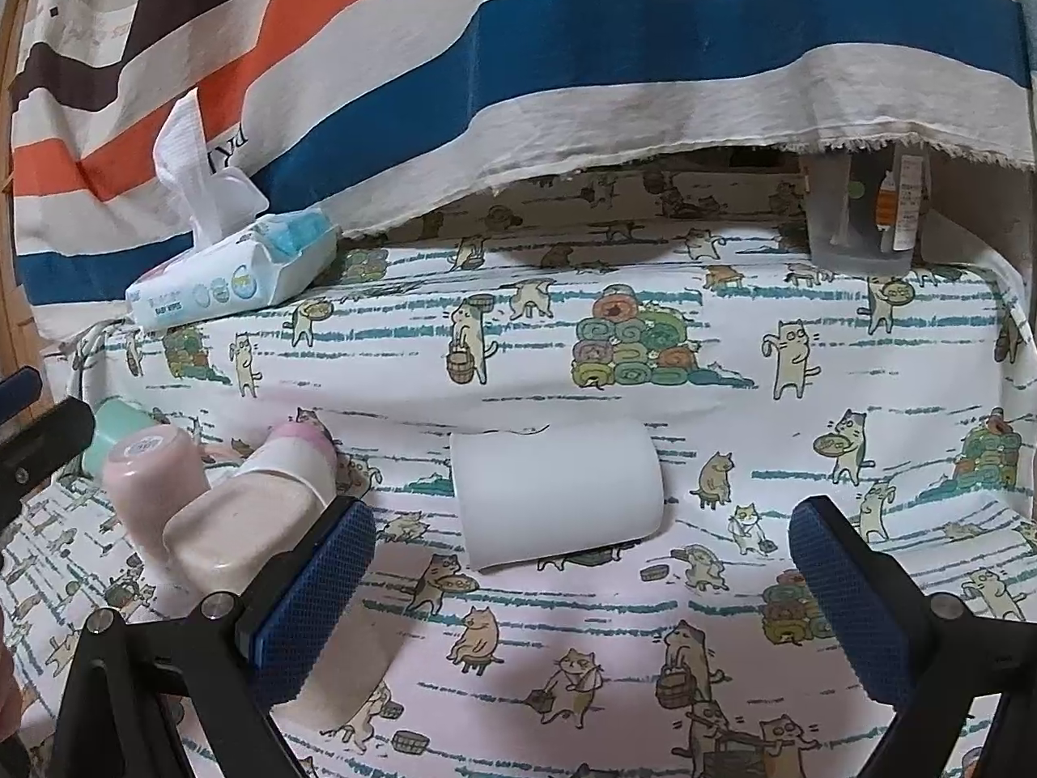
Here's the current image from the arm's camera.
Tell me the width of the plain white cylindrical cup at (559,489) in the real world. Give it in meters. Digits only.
0.07
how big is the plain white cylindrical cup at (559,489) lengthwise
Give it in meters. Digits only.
0.11
